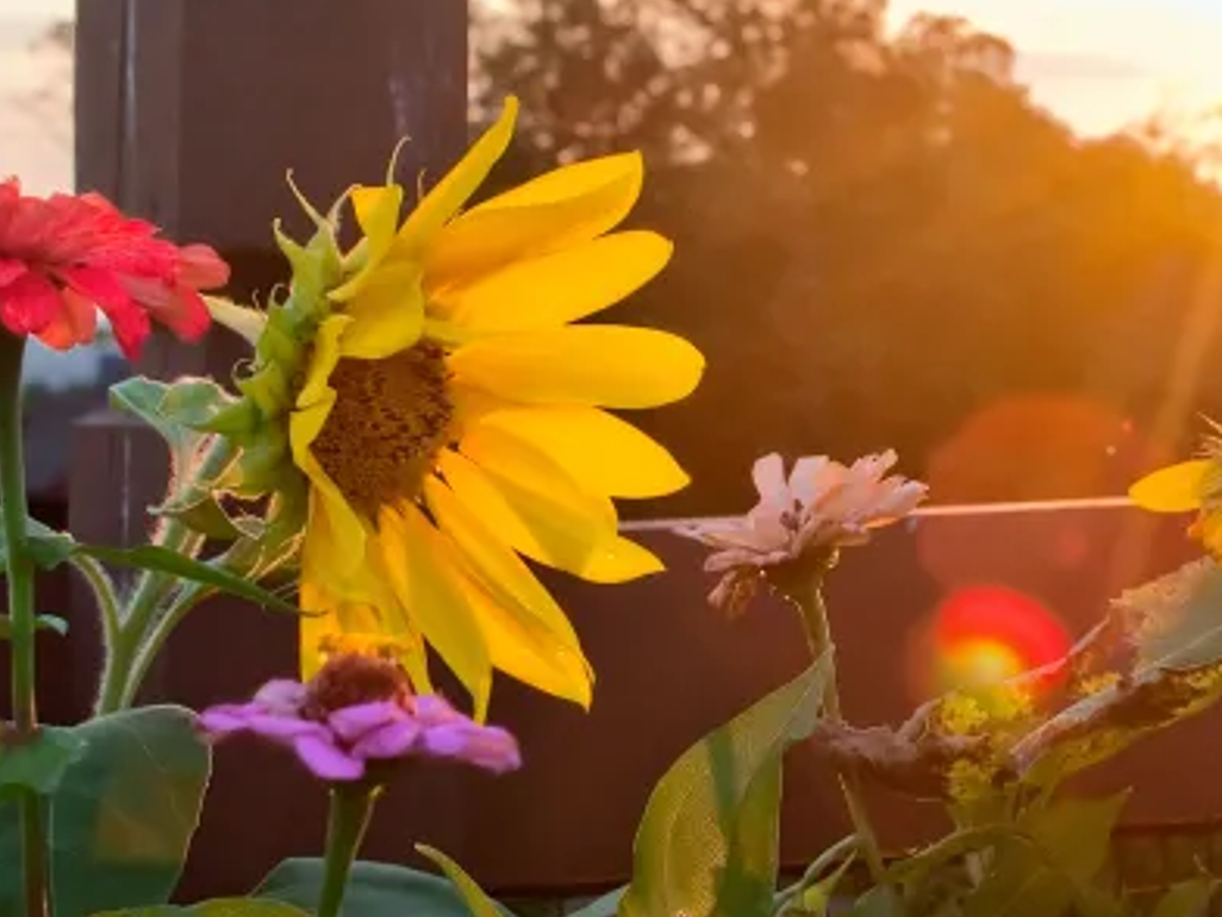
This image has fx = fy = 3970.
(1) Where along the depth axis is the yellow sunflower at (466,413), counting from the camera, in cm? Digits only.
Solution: 81.7
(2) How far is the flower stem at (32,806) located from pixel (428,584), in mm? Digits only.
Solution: 136
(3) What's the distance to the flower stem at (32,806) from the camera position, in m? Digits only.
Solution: 0.685
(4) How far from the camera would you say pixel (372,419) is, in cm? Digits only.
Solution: 79.4
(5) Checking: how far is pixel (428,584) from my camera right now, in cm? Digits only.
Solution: 80.9
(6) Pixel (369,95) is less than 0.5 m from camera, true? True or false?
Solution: False.
